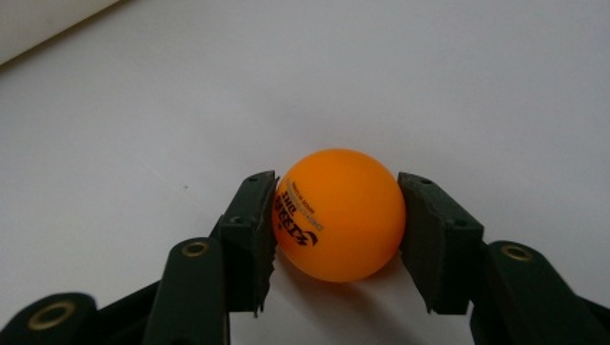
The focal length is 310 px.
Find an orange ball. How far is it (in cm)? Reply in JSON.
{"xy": [338, 214], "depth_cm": 6.7}
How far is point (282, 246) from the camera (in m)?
0.076
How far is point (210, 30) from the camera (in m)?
0.179
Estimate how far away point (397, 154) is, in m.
0.130
